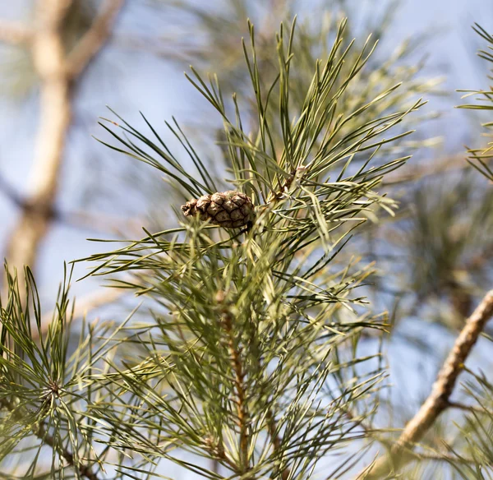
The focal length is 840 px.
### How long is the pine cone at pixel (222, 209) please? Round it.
4cm.

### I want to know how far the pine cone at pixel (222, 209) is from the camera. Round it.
47cm.

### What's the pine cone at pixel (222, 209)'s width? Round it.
2cm.

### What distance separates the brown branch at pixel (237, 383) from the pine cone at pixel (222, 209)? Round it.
10cm.

